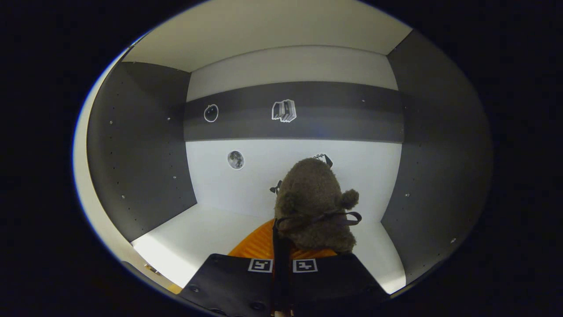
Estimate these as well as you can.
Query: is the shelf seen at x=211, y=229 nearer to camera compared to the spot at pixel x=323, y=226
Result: Nope.
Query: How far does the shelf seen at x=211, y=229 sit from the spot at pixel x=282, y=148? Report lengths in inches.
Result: 9.7 inches.
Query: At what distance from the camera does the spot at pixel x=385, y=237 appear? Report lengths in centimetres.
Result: 18.3 centimetres.
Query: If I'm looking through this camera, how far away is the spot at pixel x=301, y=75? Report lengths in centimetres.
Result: 22.0 centimetres.
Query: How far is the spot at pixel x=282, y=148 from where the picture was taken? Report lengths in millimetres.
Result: 260 millimetres.
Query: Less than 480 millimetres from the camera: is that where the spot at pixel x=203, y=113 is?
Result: Yep.
